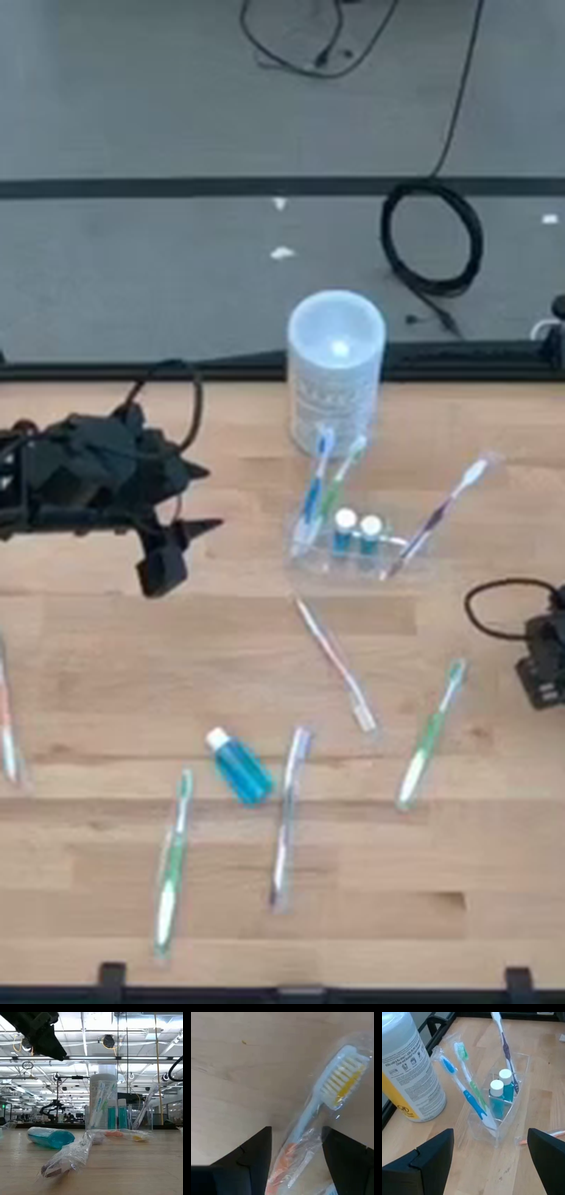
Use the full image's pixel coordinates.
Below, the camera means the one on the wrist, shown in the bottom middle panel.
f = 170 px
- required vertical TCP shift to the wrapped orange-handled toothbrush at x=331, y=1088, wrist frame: 1.3 inches up
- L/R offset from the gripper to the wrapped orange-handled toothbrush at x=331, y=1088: 0.6 inches right
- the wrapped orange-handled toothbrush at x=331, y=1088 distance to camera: 3.4 inches
